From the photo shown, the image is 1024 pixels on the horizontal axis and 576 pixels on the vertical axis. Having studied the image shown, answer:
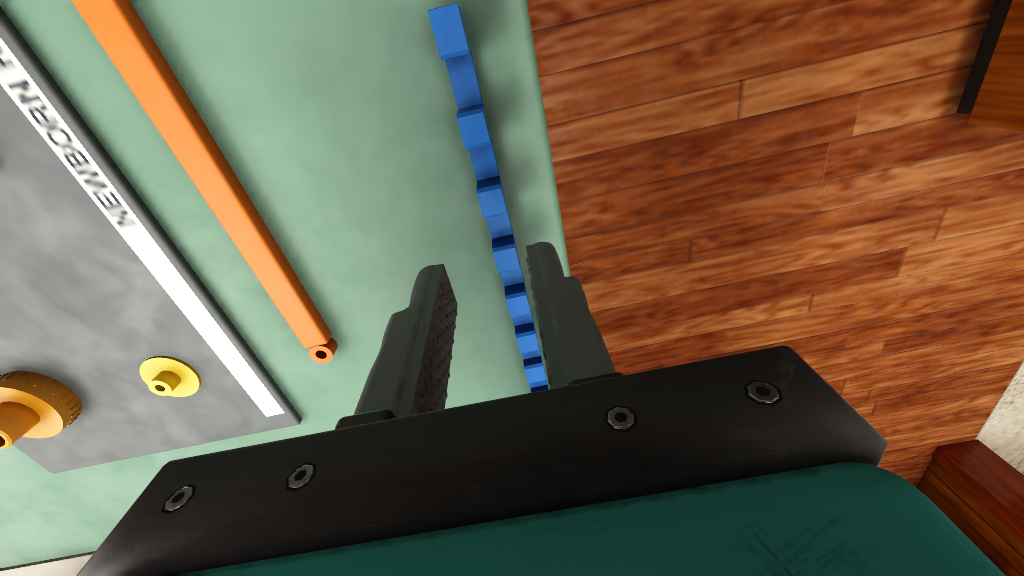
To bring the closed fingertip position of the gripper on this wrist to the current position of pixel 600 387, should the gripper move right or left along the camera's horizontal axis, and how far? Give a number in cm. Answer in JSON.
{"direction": "right", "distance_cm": 2.3}

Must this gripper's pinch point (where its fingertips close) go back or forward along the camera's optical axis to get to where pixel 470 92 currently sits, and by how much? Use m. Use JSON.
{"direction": "forward", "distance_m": 0.028}

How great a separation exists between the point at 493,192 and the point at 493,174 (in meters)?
0.017

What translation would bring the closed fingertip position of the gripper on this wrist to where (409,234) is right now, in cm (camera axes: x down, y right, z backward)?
(-2.5, -4.9, -6.6)

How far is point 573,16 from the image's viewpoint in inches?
33.52

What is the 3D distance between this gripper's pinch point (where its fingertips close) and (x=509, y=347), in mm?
120

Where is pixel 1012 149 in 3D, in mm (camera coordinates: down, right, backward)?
(-376, 1359, -1058)

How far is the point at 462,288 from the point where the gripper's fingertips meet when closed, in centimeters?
8.9

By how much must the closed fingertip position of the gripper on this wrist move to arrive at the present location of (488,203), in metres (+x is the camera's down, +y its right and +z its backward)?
(-0.036, -0.003, -0.037)

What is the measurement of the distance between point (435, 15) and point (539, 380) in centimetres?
19.9

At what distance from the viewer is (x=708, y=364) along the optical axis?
6.3cm

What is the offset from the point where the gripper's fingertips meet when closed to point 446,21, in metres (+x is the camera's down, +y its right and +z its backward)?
(-0.099, -0.017, 0.001)

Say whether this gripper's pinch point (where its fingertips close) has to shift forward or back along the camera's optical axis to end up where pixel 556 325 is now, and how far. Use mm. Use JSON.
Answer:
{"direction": "back", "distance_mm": 52}

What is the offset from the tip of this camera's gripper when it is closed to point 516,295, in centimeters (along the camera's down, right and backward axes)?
(0.9, 1.1, -6.5)

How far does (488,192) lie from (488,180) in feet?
0.041

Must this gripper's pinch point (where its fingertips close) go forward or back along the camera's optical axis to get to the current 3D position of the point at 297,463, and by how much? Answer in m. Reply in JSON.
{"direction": "back", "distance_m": 0.089}

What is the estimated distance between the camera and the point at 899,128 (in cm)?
101.3

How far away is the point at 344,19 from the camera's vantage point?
6.58 inches

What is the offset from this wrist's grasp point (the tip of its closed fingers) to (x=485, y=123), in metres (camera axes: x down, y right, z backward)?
(-0.067, -0.003, -0.018)

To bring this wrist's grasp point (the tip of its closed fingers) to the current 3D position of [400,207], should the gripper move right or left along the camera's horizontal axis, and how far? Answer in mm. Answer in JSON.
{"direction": "left", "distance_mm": 52}
